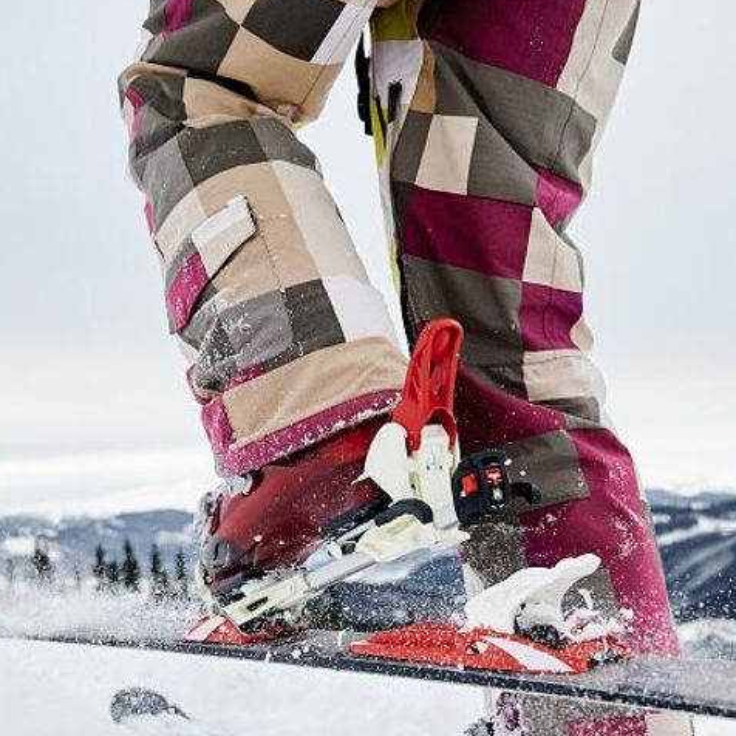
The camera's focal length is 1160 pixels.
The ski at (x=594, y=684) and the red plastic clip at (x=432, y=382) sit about 32 cm from each other.
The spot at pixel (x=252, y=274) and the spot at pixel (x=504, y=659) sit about 45 cm from each other.
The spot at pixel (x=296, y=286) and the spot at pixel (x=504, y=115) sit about 34 cm from each other.
